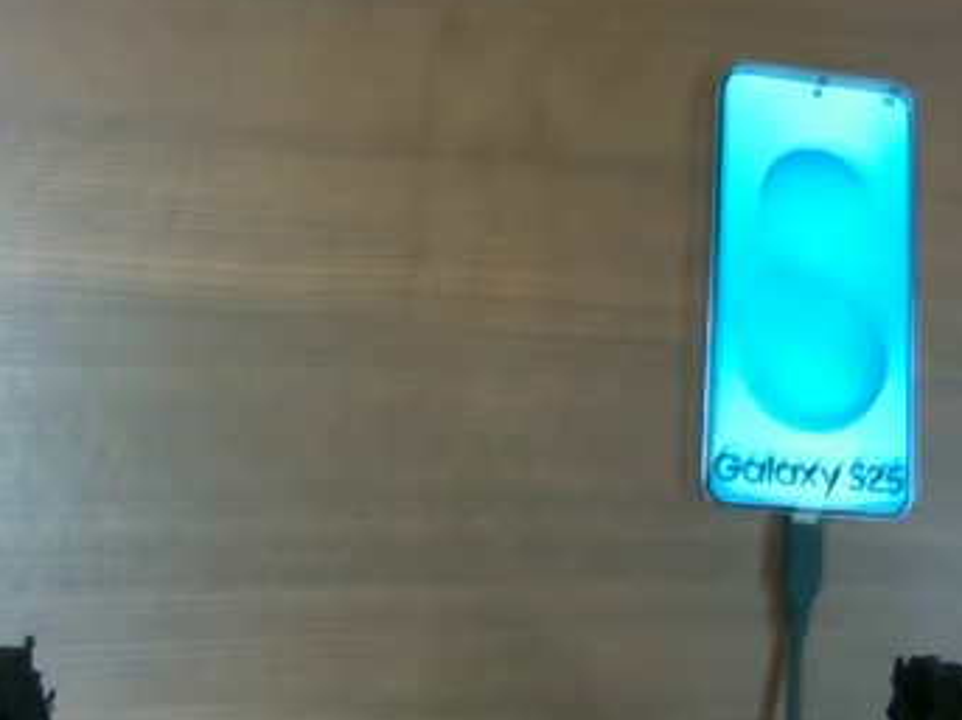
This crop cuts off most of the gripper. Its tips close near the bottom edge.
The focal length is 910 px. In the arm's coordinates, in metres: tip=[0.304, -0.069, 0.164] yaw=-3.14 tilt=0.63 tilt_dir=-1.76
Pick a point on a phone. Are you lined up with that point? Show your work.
Phone: at (811, 250)
Where the gripper would land if lowered vertically: (398, 587)
Gap right in the image ≈ 0.133 m
Gap up in the image ≈ 0.110 m
Image right, in the arm's axes = (cos(yaw), sin(yaw)) = (cos(-3.14), sin(-3.14)) = (-1.000, -0.002)
Image up, in the arm's axes = (-sin(yaw), cos(yaw)) = (0.002, -1.000)
Move = gap right × image right + gap up × image up = 0.133 × (-1.000, -0.002) + 0.110 × (0.002, -1.000) = (-0.133, -0.110) m
Target = tip + move = (0.304, -0.069) + (-0.133, -0.110) = (0.171, -0.179) m
Distance to move = √((-0.133)² + (-0.110)²) = 0.173 m
Lined up (within 0.02 m)? 0.173 ≥ 0.02, so no
